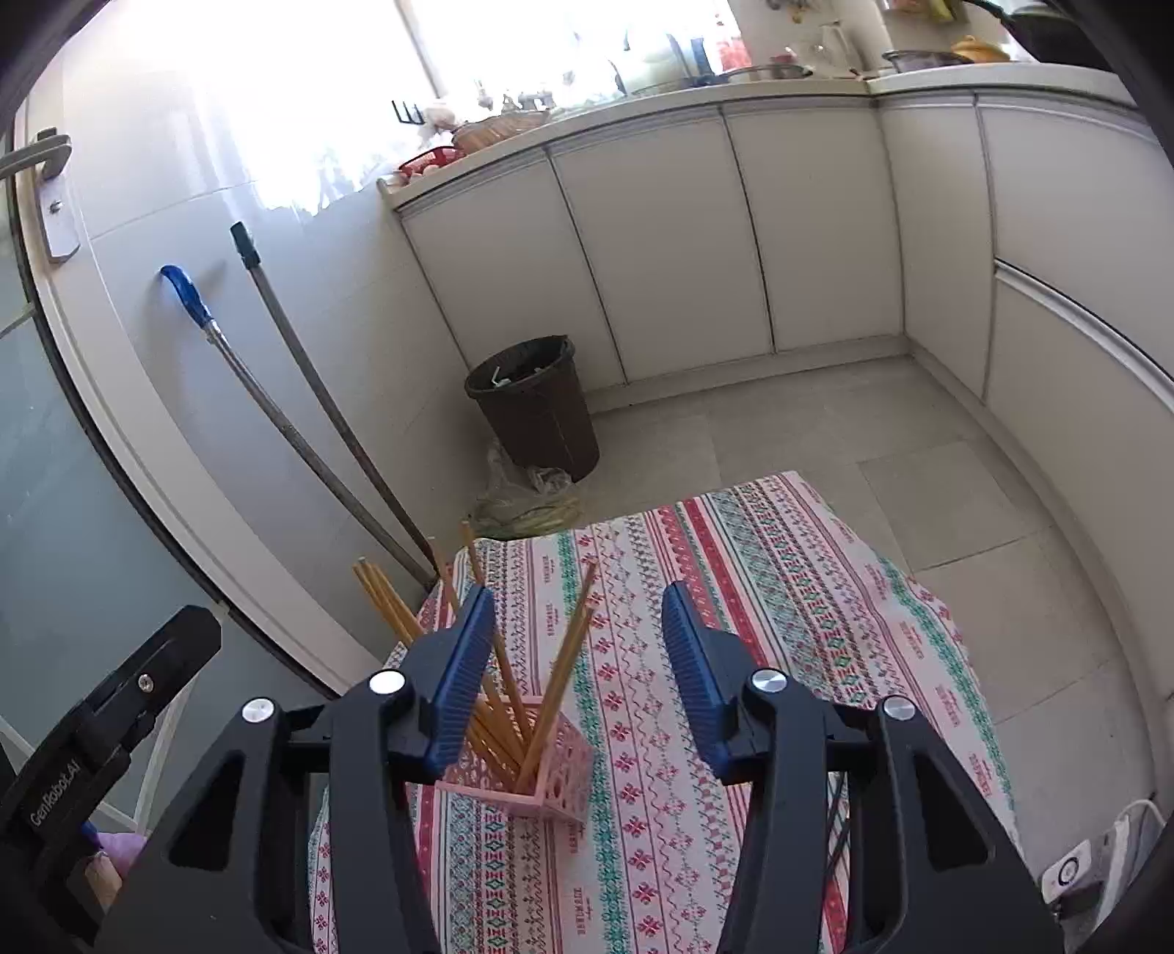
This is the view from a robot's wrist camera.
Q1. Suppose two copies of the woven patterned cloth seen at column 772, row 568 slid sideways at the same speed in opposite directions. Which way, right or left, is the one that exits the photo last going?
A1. left

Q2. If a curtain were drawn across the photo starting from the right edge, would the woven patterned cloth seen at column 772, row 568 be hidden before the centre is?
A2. yes

